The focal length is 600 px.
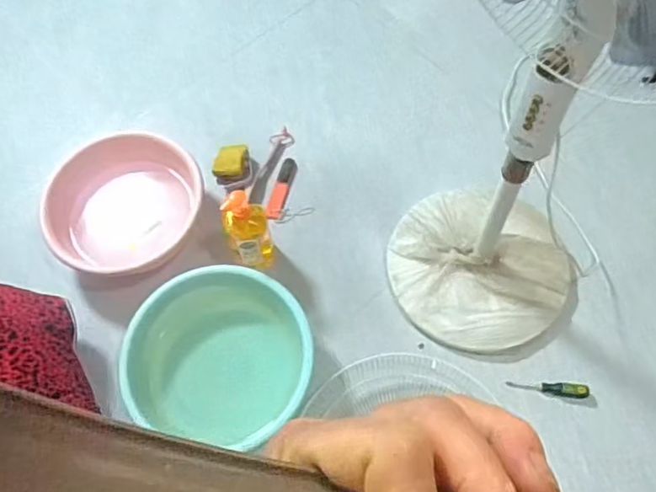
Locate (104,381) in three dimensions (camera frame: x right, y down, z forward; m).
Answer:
(-0.507, 0.307, 1.344)

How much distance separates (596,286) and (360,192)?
1.949 feet

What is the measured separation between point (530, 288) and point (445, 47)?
2.654 ft

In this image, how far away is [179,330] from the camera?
1.280 meters

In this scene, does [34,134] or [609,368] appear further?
[34,134]

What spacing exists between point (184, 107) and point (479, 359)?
1039 millimetres

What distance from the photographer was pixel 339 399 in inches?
49.51

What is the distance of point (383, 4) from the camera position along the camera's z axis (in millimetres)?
1775

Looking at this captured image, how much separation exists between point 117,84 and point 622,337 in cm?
148.1

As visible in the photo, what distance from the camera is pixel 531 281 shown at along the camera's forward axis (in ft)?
4.331

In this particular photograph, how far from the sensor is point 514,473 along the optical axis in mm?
163

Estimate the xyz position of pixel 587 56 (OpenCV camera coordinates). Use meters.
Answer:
(0.311, -0.227, 0.734)

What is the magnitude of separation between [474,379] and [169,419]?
65.1cm

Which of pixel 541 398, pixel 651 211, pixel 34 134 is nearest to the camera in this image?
pixel 541 398

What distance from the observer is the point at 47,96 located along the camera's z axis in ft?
5.586

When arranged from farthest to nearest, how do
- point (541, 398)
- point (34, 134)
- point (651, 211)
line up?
point (34, 134)
point (651, 211)
point (541, 398)

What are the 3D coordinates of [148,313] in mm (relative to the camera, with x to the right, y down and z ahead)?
(-380, 143, 1255)

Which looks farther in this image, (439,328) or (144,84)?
(144,84)

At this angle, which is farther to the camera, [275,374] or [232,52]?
[232,52]

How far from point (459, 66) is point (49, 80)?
118.2cm

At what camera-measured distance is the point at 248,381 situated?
131.3cm

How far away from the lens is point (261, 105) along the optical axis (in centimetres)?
164.0

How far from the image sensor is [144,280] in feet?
4.648
